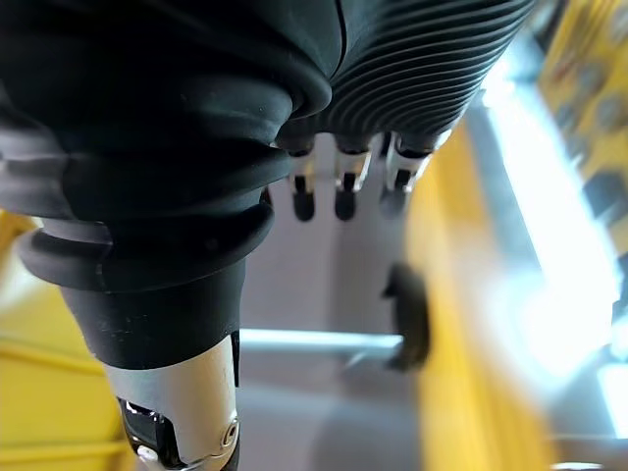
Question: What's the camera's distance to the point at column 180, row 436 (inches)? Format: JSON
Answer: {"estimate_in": 3.3}

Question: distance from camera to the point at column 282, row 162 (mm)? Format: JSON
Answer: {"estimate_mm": 67}

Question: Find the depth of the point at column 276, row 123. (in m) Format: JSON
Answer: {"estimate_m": 0.061}

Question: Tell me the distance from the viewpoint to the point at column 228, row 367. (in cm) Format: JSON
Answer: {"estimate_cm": 8.7}

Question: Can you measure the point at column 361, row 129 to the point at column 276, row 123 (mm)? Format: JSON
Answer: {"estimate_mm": 39}

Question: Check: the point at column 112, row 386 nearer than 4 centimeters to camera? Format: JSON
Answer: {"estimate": false}

